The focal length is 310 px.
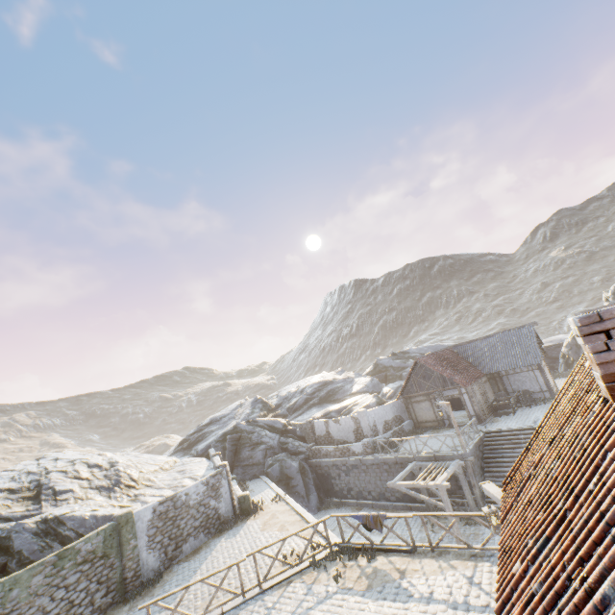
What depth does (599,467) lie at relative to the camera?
361cm

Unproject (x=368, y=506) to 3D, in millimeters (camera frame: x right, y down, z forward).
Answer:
(4474, 14620, 22547)

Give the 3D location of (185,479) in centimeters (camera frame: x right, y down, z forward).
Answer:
(-893, 1260, 2259)

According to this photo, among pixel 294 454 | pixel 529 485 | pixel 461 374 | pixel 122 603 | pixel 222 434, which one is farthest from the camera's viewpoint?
pixel 222 434

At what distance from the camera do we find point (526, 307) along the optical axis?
255 ft

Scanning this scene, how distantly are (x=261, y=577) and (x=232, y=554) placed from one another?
3.16m

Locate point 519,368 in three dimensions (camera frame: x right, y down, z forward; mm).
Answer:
(17819, 5131, 25859)

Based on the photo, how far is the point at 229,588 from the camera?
424 inches

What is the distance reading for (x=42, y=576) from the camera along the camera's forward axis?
1148cm

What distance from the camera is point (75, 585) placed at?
12062 millimetres

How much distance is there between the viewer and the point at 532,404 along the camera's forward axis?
80.0ft

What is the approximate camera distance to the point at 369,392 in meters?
37.8

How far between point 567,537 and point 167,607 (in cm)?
1232

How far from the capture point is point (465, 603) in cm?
804

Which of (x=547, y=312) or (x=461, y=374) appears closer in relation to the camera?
(x=461, y=374)

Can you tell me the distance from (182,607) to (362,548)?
7011 millimetres

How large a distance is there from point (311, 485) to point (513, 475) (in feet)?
72.2

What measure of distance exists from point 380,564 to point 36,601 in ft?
40.8

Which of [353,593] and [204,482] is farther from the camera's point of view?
[204,482]

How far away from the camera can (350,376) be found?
43719mm

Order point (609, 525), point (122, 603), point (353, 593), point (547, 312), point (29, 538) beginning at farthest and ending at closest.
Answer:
point (547, 312) → point (29, 538) → point (122, 603) → point (353, 593) → point (609, 525)

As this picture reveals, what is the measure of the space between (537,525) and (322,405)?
113 ft

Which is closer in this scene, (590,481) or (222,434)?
(590,481)
